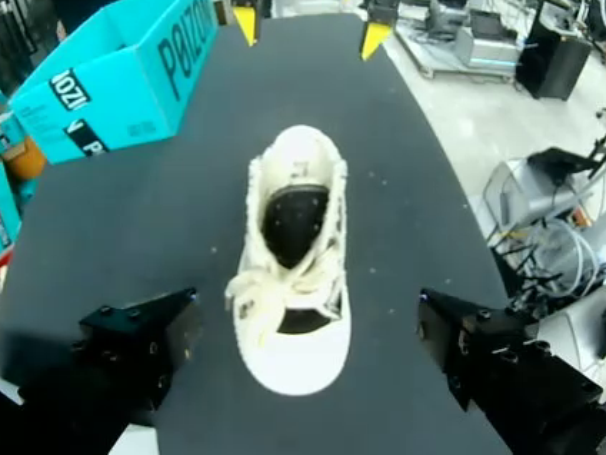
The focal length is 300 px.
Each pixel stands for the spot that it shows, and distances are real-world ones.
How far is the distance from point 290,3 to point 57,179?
2.664 m

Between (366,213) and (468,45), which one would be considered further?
(468,45)

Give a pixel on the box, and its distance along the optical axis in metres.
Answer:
[115, 75], 0.291 metres

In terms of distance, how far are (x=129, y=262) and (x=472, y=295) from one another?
14.63 inches

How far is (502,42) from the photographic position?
1.380 meters

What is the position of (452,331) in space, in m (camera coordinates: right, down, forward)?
(0.043, 0.032, 0.078)

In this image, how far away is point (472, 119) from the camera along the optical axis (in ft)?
4.729

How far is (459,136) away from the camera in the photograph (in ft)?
4.517

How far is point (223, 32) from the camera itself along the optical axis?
581 millimetres

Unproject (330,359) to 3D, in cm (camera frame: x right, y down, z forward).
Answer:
(2.1, 10.5, 22.2)

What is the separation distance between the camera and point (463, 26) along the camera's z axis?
4.519 ft

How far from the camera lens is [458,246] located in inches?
11.75

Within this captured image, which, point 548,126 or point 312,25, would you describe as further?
point 548,126

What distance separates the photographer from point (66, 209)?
0.344m

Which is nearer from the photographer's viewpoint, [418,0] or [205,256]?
[205,256]

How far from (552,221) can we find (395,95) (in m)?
0.798

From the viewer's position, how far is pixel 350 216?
0.324m

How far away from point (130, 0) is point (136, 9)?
0.094 ft
